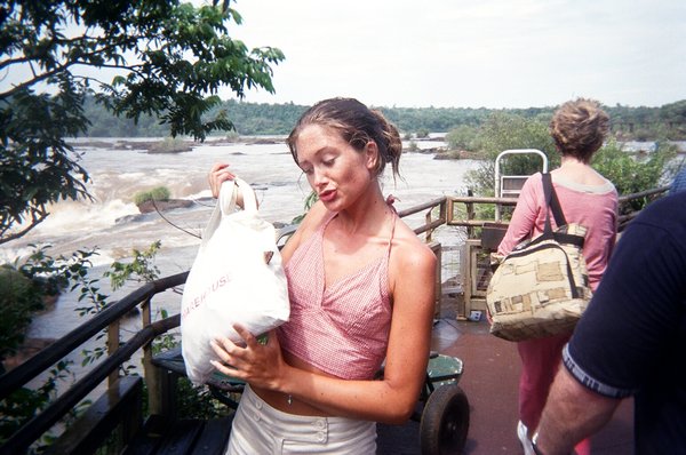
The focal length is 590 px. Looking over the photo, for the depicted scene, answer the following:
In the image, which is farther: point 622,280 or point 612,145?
point 612,145

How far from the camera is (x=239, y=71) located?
4.99 metres

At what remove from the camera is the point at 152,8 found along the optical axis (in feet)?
14.5

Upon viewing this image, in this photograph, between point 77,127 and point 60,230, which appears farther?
point 60,230

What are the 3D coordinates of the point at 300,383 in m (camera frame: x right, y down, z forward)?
(-0.10, 0.36, 1.36)

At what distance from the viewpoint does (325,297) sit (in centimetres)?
144

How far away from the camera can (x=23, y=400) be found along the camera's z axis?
9.56 feet

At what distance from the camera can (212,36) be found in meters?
4.95

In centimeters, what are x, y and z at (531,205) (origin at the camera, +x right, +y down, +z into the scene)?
(80, -9, 249)

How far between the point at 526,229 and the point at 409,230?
120 cm

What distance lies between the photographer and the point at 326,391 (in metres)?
1.37

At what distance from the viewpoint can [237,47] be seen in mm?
5094

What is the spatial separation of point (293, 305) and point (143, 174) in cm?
3951

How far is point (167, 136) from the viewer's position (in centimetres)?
557

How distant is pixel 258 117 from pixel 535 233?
33.7 feet

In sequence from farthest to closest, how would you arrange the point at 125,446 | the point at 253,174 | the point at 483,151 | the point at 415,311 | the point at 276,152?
the point at 276,152 → the point at 253,174 → the point at 483,151 → the point at 125,446 → the point at 415,311

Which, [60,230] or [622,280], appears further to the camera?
[60,230]

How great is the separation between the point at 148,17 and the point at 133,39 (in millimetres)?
237

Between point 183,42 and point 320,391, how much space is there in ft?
13.6

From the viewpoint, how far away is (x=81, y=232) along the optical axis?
90.8 ft

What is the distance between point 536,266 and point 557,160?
61.6ft

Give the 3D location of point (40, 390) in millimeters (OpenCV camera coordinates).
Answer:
(-1728, 931, 3350)

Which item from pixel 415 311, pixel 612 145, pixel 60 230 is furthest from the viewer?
pixel 60 230
